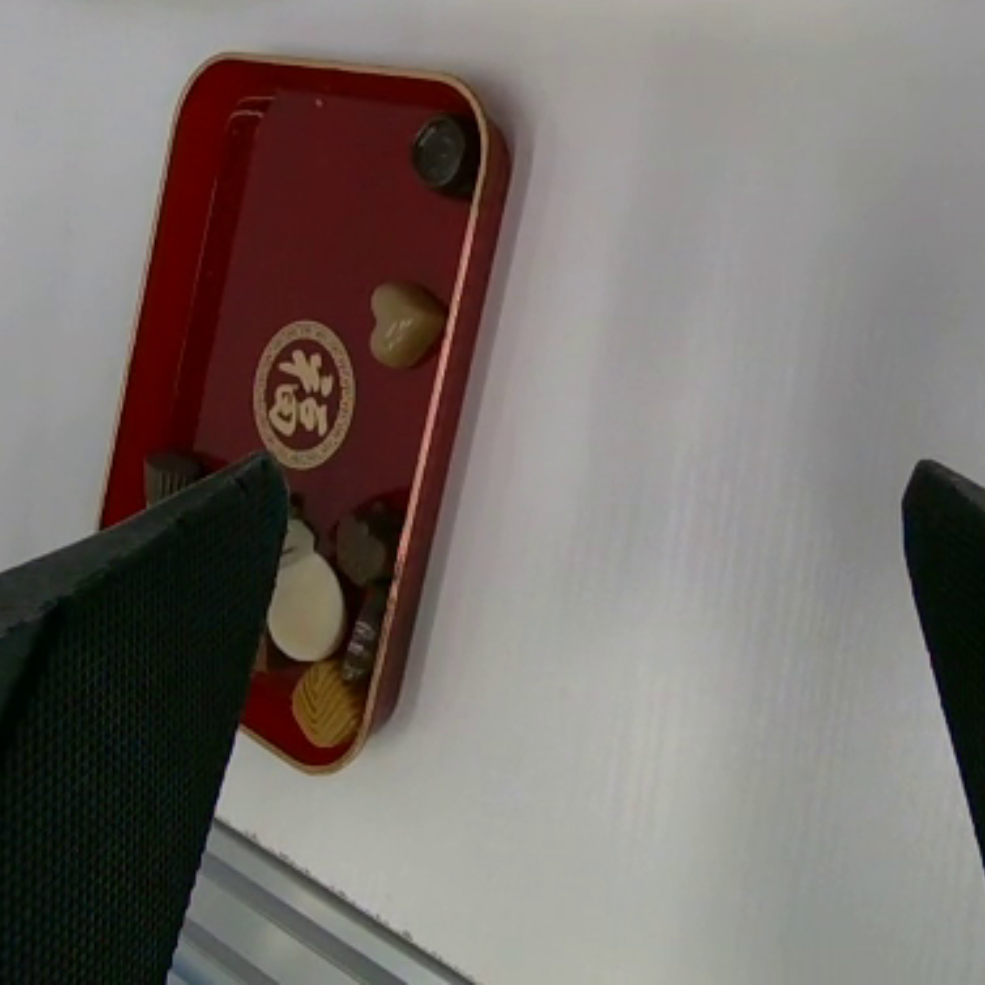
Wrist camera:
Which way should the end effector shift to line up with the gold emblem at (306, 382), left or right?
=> From what I can see, left.
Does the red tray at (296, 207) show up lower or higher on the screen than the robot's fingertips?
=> The red tray at (296, 207) is higher in the 2D image.
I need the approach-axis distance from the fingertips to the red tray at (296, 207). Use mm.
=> 212mm ahead.
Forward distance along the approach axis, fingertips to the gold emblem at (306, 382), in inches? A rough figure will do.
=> 6in along the approach axis.
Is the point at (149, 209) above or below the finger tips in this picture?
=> The point at (149, 209) appears above the finger tips in the picture.
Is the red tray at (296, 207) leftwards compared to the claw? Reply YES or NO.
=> YES
